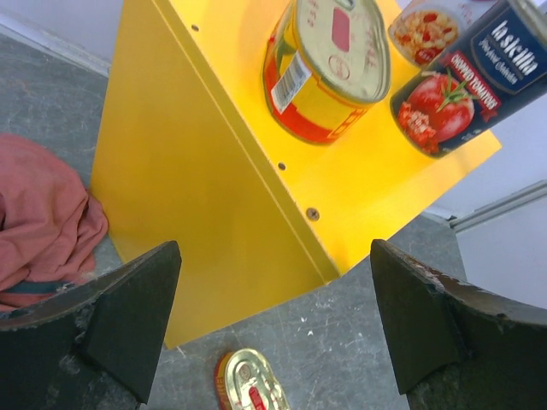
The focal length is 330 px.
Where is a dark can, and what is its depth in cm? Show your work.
Position in the image: (491, 73)
Endpoints: (450, 46), (510, 115)
Size in the image = √((510 − 450)² + (115 − 46)²) = 91 px
True size ≈ 6.7 cm
Distance from the camera = focal length × true size / size in the image = 330 × 6.7 / 91 = 24.3 cm
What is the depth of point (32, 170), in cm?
35.7
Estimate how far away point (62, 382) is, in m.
0.07
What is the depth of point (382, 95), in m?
0.19
